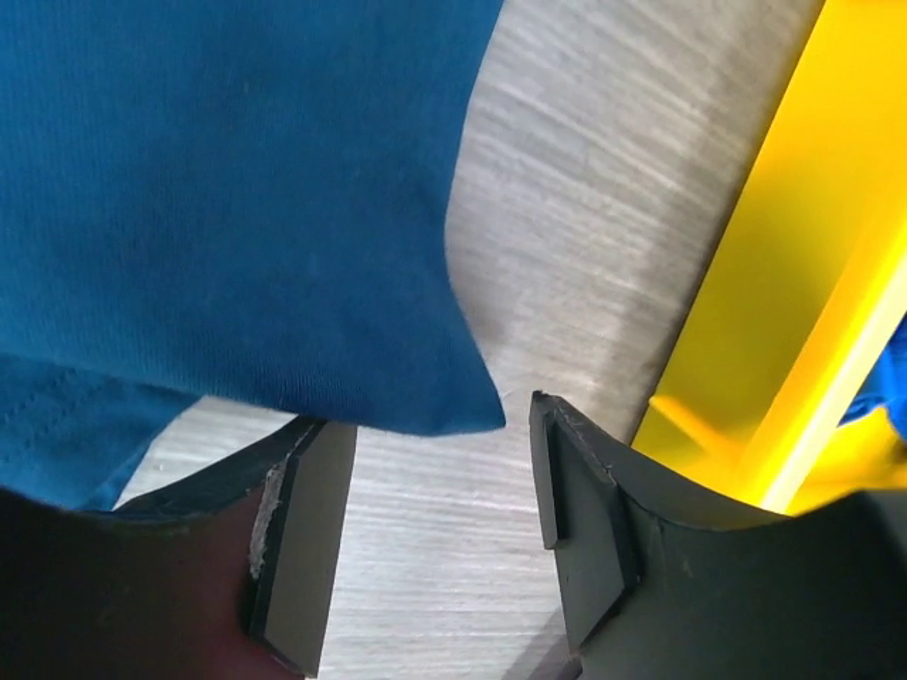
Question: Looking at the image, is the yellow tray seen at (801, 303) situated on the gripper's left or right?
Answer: The yellow tray seen at (801, 303)? right.

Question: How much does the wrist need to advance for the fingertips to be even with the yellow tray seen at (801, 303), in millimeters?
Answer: The yellow tray seen at (801, 303) is 21 mm ahead.

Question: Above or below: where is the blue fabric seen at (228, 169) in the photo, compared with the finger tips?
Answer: The blue fabric seen at (228, 169) appears above the finger tips in the photo.

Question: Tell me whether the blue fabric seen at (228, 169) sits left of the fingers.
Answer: yes

